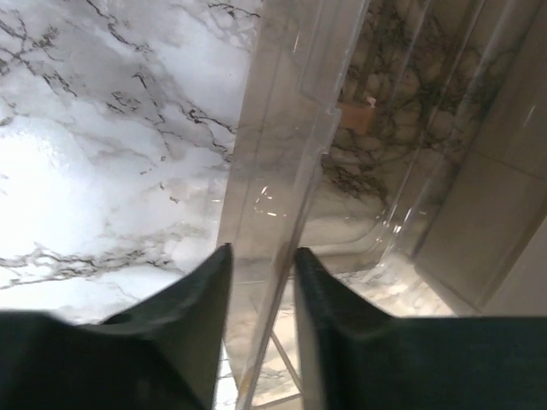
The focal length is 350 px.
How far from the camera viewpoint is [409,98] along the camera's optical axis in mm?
262

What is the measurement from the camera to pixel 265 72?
0.204 m

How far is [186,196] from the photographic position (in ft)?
0.719

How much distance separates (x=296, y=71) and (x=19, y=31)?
13.7 cm

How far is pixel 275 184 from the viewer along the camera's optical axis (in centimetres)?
24.3

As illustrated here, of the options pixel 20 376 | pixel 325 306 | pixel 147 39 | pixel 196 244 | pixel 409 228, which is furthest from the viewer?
pixel 409 228

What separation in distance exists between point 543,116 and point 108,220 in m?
0.322

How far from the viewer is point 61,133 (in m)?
0.173

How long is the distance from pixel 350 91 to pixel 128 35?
0.458 feet

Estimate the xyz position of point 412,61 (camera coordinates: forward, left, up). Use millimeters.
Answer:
(247, -99, 103)

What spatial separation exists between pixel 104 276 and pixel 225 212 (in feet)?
0.284

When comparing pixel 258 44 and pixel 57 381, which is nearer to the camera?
pixel 57 381

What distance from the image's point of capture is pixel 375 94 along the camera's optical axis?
9.69 inches

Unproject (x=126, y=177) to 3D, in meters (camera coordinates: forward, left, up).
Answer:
(0.197, 0.083, 0.015)

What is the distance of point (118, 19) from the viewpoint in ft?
0.528

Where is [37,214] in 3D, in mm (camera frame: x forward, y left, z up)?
(185, 126, -5)

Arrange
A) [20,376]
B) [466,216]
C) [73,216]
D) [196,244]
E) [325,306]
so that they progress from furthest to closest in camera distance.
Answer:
[466,216]
[196,244]
[73,216]
[325,306]
[20,376]

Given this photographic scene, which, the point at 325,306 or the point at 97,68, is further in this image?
the point at 97,68

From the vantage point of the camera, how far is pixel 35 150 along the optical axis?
171 mm

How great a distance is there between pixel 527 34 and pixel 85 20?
319 mm

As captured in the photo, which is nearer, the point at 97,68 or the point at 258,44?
the point at 97,68

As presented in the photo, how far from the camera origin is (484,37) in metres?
0.266

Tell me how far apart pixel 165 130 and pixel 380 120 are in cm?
15.6
